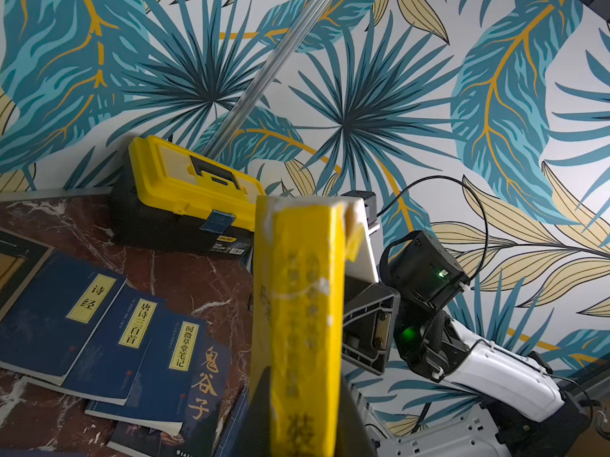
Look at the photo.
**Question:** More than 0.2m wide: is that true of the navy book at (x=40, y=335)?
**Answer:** No.

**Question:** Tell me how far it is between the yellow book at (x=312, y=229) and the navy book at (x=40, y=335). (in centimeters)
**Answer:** 54.1cm.

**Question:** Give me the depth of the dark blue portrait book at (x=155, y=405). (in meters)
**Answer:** 0.456m.

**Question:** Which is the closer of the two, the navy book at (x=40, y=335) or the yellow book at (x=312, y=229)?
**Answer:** The yellow book.

